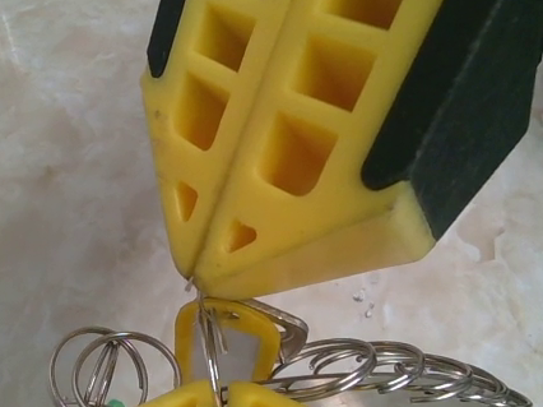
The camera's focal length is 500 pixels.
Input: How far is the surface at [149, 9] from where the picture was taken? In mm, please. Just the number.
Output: 489
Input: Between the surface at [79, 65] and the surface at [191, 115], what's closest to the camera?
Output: surface at [191, 115]
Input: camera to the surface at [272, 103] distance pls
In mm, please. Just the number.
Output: 72
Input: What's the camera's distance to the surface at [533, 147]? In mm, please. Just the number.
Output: 399
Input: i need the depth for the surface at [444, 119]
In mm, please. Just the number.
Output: 61
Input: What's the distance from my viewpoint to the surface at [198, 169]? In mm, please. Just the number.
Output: 81
